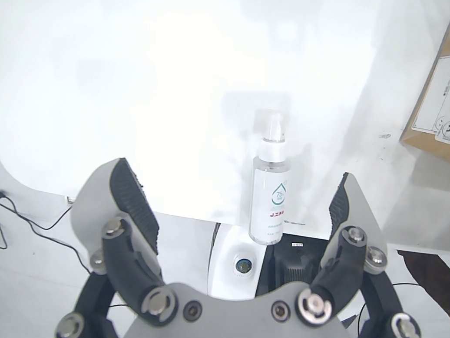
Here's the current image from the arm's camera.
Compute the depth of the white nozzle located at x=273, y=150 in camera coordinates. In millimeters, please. 195 mm
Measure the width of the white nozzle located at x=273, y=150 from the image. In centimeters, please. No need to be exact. 2 cm
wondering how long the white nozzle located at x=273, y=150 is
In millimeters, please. 44 mm
